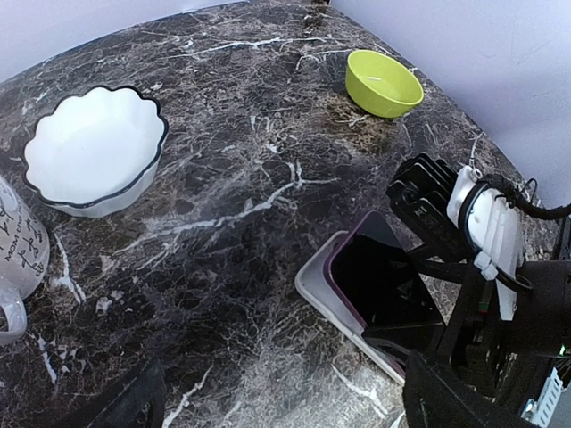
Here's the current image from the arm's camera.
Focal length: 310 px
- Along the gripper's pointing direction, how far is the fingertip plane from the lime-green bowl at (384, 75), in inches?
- 15.2 in
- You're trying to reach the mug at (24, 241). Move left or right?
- Left
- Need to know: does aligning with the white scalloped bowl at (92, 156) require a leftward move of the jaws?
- Yep
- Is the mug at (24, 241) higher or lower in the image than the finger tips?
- Higher
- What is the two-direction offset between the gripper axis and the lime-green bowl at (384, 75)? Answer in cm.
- Right 15.0 cm; up 11.3 cm
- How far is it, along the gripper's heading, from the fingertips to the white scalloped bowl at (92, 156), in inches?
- 7.6 in
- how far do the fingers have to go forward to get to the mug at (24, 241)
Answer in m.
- 0.081 m
